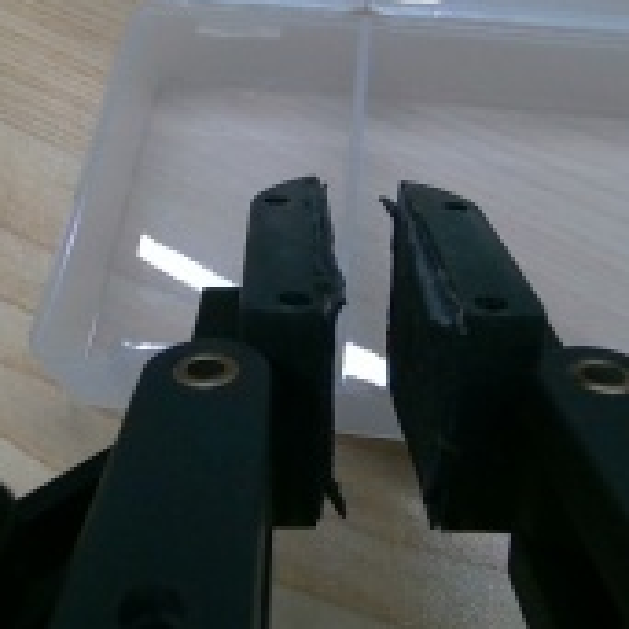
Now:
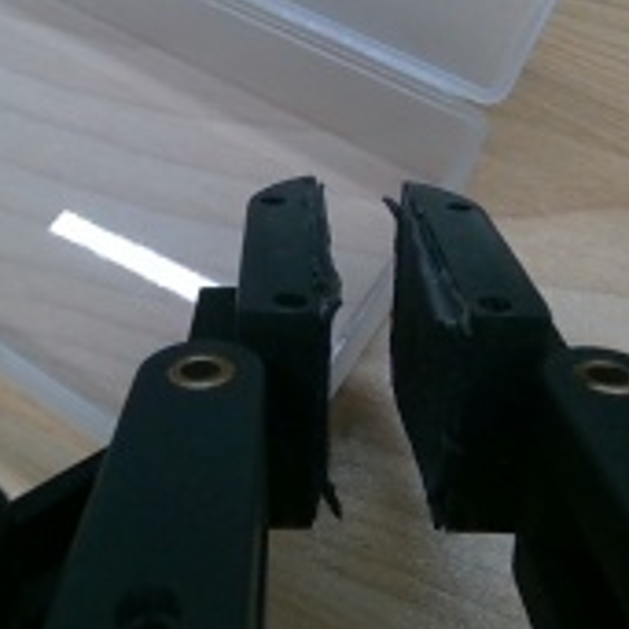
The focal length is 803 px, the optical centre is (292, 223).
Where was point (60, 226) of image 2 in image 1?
hidden
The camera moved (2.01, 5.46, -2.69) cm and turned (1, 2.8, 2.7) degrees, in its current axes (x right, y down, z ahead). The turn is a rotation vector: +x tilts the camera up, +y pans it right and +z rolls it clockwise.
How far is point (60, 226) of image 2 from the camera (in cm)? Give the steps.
In image 1: hidden, so can't triangulate
Depth ≈ 13.6 cm
